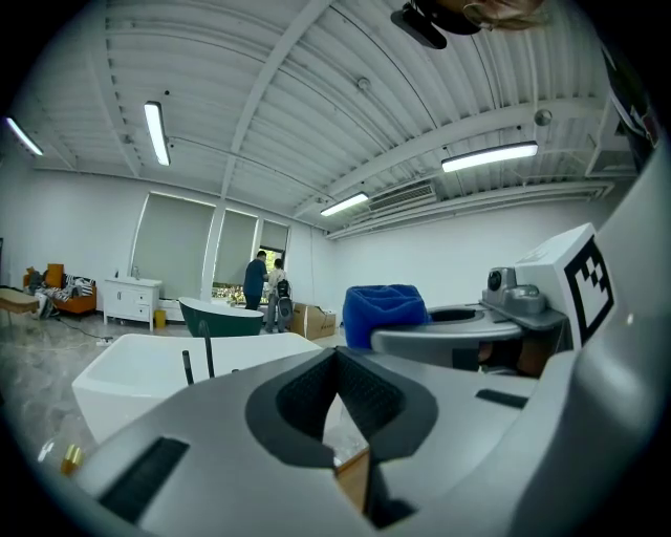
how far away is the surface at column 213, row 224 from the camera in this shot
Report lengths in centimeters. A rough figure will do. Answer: about 286 cm
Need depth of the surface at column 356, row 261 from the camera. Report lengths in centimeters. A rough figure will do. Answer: about 416 cm
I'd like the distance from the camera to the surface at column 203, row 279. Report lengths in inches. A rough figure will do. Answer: about 108 in
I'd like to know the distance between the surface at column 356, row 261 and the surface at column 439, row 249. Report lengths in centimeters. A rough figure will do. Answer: about 204 cm
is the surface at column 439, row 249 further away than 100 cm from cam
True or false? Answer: true
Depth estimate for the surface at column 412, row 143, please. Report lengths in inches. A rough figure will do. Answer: about 61 in
